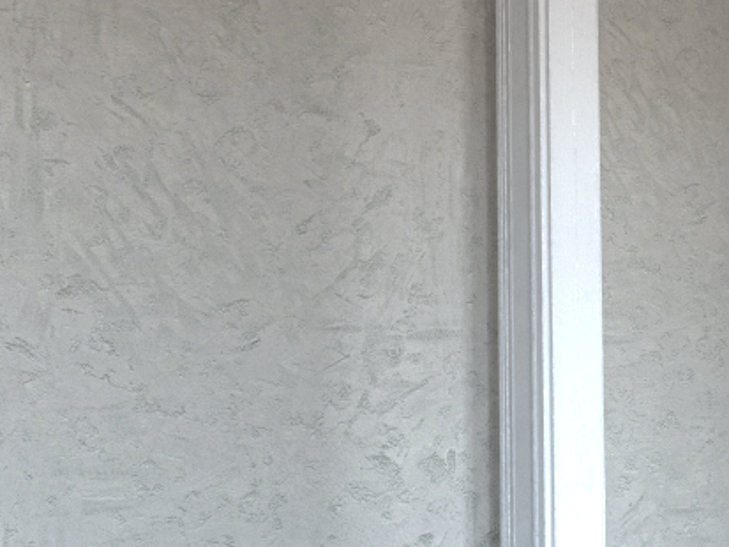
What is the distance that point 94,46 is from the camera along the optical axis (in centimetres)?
393

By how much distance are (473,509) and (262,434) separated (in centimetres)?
70

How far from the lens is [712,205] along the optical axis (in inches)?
196

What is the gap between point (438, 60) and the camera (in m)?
4.45

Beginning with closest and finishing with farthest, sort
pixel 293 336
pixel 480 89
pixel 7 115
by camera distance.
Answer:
pixel 7 115, pixel 293 336, pixel 480 89

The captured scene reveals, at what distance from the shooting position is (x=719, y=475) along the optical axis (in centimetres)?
490

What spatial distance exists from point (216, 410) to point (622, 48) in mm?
1753

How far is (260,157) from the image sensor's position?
163 inches

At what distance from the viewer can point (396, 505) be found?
14.0ft

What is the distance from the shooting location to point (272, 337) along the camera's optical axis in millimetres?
4123

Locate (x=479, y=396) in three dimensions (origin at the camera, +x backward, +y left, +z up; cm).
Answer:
(-444, -33, -35)

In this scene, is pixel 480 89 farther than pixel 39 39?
Yes

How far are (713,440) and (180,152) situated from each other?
198 centimetres

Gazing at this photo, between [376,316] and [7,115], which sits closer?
[7,115]

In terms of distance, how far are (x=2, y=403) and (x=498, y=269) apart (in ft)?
4.60

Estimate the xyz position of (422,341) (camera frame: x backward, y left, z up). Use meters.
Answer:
(-4.36, -0.16, -0.19)

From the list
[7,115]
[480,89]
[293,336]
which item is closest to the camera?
[7,115]

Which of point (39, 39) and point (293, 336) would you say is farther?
point (293, 336)

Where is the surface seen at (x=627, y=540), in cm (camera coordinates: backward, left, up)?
(-469, -79, -81)

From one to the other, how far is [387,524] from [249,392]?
55cm

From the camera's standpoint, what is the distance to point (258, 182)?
13.6ft

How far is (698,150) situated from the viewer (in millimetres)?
4952

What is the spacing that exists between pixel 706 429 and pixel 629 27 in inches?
51.1
